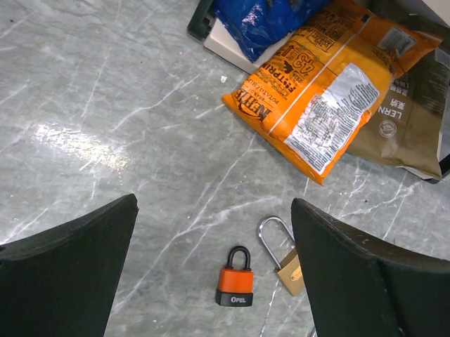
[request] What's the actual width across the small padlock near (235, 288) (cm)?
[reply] 4.2
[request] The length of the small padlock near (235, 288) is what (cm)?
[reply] 7.0
